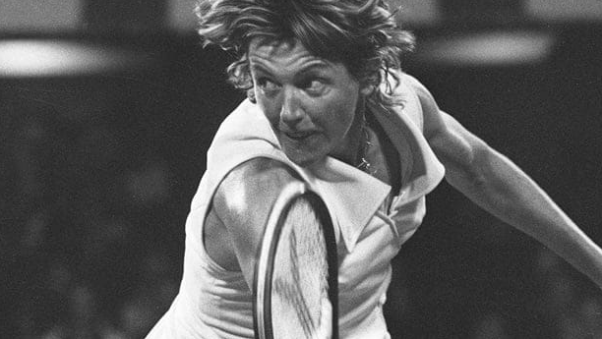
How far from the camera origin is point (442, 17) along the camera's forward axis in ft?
29.0

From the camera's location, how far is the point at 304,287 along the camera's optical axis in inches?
99.6

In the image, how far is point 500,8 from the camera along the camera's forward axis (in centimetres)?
893

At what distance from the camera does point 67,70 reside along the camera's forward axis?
8870 millimetres

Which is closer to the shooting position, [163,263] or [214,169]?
[214,169]

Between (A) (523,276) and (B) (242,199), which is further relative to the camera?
(A) (523,276)

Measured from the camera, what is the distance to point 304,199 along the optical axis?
245 cm

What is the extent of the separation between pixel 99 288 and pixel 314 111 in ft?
18.3

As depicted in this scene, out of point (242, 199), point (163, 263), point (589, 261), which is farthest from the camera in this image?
point (163, 263)

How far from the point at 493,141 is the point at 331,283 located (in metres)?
6.48

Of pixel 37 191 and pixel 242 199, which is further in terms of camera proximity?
pixel 37 191

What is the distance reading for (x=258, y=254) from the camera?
2.35m

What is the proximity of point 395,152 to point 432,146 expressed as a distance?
365 millimetres

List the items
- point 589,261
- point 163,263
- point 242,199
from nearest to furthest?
point 242,199, point 589,261, point 163,263

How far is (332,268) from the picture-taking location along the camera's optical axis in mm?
2512

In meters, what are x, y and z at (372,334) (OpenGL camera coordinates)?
(0.08, -0.19, -3.03)

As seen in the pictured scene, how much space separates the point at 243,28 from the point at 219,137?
116mm

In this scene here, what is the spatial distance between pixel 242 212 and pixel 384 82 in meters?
0.54

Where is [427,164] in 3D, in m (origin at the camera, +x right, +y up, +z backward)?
(0.14, 0.01, -2.96)

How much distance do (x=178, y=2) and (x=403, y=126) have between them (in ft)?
18.6

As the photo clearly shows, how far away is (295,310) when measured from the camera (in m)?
2.51

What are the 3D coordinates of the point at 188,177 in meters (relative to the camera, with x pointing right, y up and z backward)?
(-0.38, -0.03, -8.62)

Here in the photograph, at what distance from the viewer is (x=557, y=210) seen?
3424 mm
